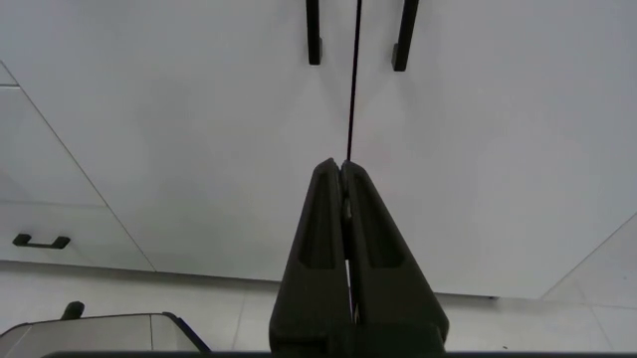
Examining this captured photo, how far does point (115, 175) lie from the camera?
456mm

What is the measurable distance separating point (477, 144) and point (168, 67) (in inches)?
13.21

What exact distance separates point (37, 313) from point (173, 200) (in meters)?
0.531

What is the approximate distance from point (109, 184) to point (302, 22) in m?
0.378

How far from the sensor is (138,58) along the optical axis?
32.0 cm

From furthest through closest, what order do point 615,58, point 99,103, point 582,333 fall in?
point 582,333 > point 99,103 > point 615,58

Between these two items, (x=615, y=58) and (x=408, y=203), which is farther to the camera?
(x=408, y=203)

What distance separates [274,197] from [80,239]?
42.5 cm

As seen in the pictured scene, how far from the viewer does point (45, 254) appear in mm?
666

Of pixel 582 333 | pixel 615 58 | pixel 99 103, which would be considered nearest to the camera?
pixel 615 58

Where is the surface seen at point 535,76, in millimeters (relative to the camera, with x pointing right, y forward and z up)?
(200, 290, 96)

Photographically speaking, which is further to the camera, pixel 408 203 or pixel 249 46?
pixel 408 203

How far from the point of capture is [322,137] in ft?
1.208

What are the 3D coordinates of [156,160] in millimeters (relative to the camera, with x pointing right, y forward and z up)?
(-211, 425, 27)

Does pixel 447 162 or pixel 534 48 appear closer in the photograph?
pixel 534 48

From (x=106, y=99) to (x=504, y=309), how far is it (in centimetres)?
80.9

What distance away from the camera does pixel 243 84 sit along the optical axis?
32.9cm

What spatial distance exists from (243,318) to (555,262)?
0.585 meters

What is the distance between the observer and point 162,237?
56.5 centimetres

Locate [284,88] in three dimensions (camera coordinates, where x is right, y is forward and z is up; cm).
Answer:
(-3.3, 32.7, 9.5)

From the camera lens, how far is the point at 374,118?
342 mm

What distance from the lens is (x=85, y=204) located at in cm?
51.8

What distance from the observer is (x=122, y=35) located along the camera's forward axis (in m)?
0.304
